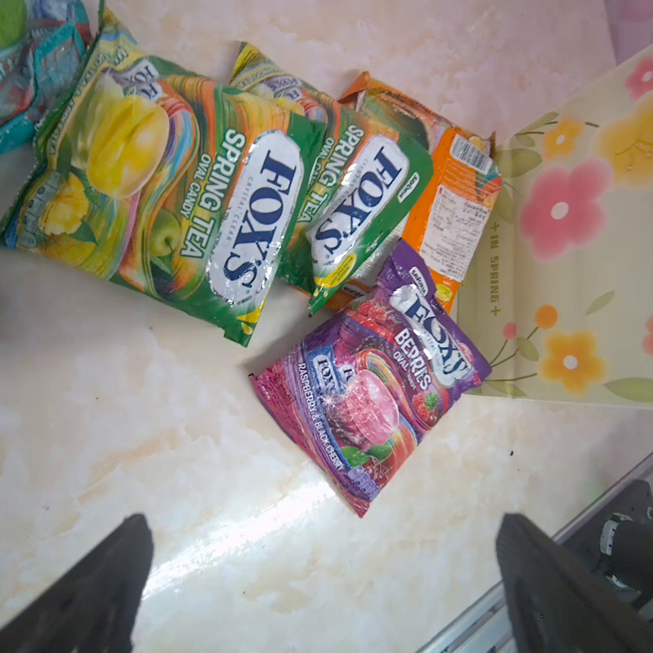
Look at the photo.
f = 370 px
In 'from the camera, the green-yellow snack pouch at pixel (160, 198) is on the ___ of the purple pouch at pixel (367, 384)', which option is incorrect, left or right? right
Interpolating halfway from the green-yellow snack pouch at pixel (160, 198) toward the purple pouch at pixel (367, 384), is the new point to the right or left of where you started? right
